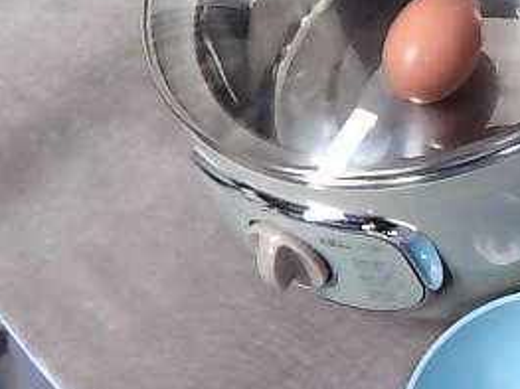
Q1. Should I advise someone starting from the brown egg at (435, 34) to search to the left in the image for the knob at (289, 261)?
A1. yes

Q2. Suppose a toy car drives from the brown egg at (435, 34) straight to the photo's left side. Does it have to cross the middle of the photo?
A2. yes

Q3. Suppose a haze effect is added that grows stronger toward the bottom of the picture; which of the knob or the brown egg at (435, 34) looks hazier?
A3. the knob

